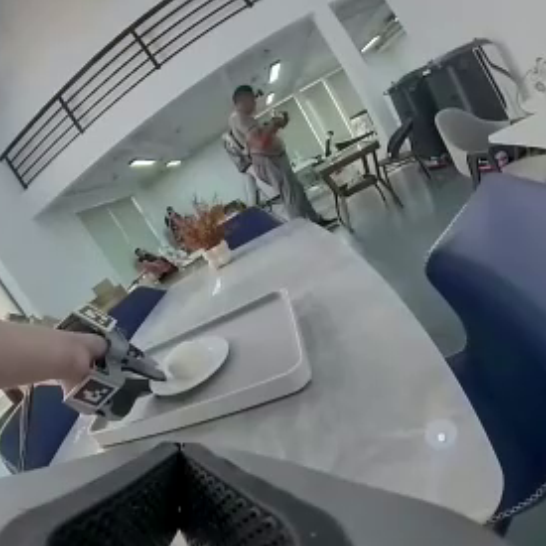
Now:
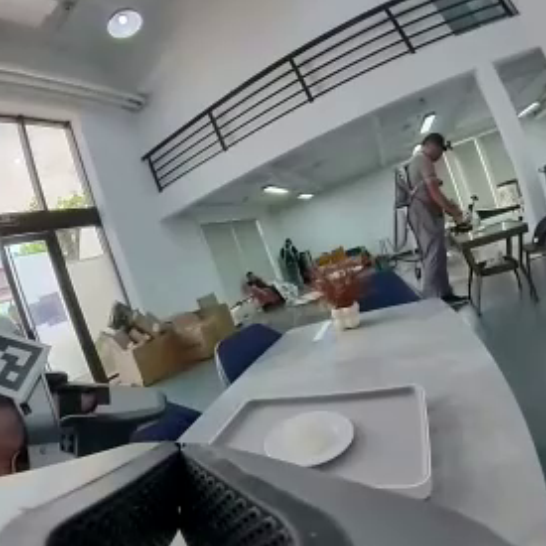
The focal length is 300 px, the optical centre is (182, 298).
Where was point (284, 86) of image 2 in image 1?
[130, 58]
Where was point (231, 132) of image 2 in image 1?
[84, 113]
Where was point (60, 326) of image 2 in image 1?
out of view
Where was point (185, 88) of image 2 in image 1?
[30, 77]
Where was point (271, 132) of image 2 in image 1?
[124, 105]
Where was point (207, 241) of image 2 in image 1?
[87, 229]
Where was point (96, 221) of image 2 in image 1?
out of view
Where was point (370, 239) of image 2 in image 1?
[245, 191]
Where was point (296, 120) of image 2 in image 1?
[147, 89]
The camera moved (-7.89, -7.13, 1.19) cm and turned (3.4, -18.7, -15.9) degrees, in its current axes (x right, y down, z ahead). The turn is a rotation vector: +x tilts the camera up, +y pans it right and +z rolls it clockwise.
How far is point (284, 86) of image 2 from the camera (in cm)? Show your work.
Match in image 1: (130, 58)
Lens distortion: too large to triangulate
Estimated depth: about 353.6 cm
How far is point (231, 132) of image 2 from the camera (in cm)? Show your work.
Match in image 1: (84, 113)
Lens distortion: too large to triangulate
Estimated depth: about 420.2 cm
